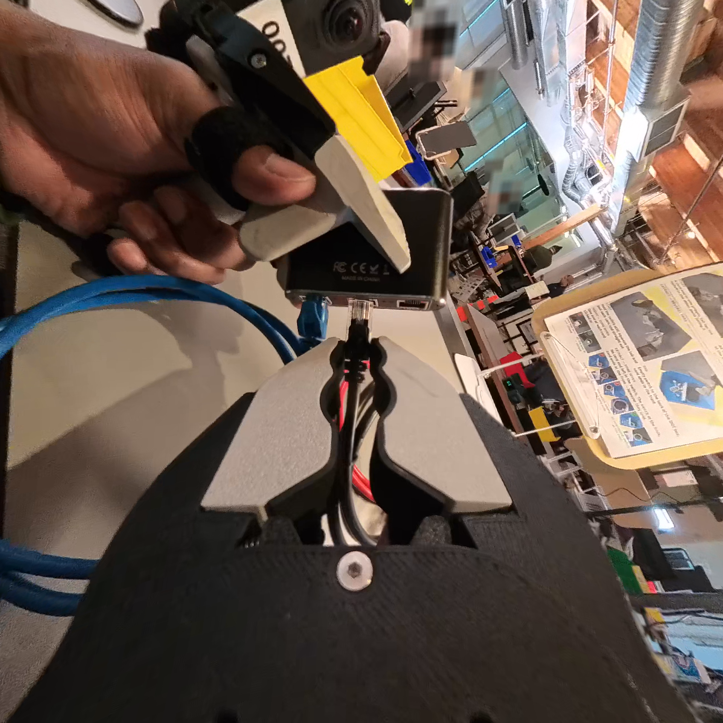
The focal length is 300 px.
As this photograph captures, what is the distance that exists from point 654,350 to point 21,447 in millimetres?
780

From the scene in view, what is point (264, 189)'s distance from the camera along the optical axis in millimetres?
116

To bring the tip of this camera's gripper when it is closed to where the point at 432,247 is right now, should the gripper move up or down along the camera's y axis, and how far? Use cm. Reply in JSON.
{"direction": "up", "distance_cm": 4.0}

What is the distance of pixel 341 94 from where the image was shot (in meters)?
0.377

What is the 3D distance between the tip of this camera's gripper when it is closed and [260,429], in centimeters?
7.3

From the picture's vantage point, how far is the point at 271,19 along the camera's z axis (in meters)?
0.151

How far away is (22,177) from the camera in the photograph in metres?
0.125

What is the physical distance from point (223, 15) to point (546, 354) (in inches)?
25.99

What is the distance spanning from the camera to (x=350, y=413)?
5.17 inches

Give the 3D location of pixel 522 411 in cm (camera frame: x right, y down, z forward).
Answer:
(89.2, 27.5, 168.4)

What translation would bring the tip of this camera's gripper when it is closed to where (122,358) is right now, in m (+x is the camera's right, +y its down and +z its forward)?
(-0.122, 0.007, 0.012)

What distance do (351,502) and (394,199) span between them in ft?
0.438

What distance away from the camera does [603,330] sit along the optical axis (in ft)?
1.896

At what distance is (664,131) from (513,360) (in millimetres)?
3578

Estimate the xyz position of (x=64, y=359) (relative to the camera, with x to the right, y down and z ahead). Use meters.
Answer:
(-0.136, -0.001, 0.139)

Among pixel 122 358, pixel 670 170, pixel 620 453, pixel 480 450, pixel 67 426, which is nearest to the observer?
pixel 480 450

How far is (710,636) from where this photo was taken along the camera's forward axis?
4.440 m

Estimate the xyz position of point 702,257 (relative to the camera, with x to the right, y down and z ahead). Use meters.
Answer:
(5.417, -1.656, 4.825)

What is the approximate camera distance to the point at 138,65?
110 millimetres

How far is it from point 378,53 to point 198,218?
7.201 ft

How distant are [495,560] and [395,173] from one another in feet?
11.914

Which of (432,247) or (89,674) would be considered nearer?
(89,674)

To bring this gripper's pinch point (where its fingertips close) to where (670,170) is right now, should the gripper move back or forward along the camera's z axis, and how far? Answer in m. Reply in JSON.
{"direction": "forward", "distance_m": 4.159}

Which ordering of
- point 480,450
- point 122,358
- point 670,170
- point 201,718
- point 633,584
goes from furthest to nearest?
point 670,170
point 633,584
point 122,358
point 480,450
point 201,718

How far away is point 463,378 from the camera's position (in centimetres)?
59.6

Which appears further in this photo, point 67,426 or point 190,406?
point 190,406

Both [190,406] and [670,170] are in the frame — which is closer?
[190,406]
